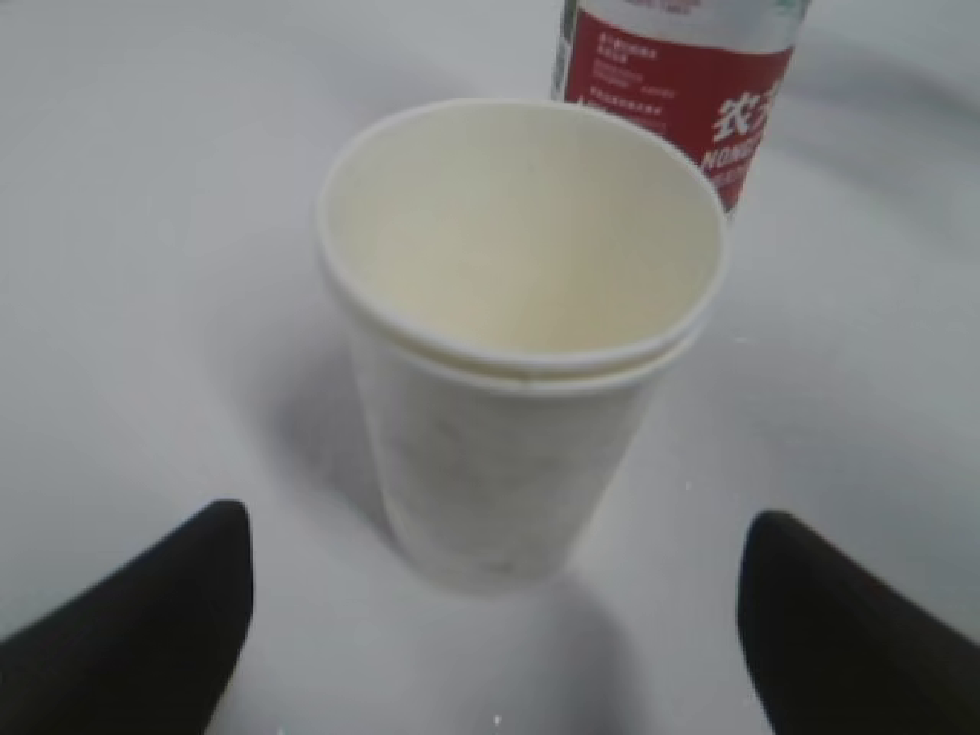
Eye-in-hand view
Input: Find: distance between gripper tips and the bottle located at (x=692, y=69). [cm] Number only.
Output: 11.8
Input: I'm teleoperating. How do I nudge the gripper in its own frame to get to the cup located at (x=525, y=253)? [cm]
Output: right by 0.5, then up by 3.2, then forward by 5.9
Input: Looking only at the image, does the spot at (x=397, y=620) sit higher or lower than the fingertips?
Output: lower
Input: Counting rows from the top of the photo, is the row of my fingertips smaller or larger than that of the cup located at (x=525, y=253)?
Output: larger
